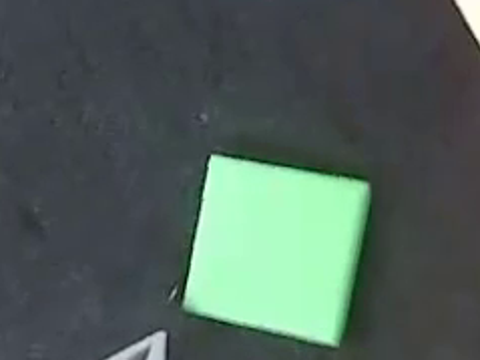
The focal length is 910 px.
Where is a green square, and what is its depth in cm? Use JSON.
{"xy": [278, 250], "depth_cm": 19.4}
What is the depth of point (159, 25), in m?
0.210
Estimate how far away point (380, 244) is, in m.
0.195
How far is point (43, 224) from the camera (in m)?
0.221
